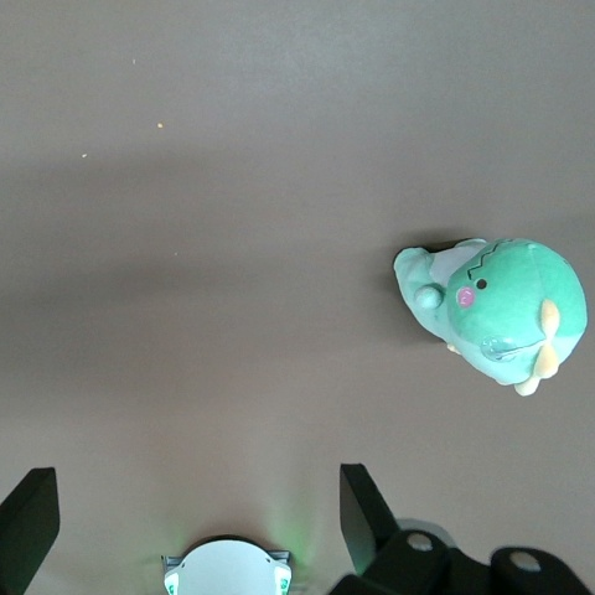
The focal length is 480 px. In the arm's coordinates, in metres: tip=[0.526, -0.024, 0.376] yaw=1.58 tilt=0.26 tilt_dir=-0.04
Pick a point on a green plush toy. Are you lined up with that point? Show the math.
Green plush toy: at (505, 303)
Going straight down, the gripper lands at: (221, 225)
Gap right in the picture: about 0.226 m
Gap up in the picture: about -0.025 m
Picture right, in the arm's axes = (cos(yaw), sin(yaw)) = (cos(1.58), sin(1.58)) = (-0.009, 1.000)
Picture up, in the arm's axes = (-sin(yaw), cos(yaw)) = (-1.000, -0.009)
Move = gap right * picture right + gap up * picture up = 0.226 * (-0.009, 1.000) + (-0.025) * (-1.000, -0.009) = (0.023, 0.226) m
Target = tip + move = (0.526, -0.024) + (0.023, 0.226) = (0.549, 0.202) m
Length of the move = sqrt(0.023^2 + 0.226^2) = 0.227 m
Lined up (within 0.02 m)? 0.227 >= 0.02, so no
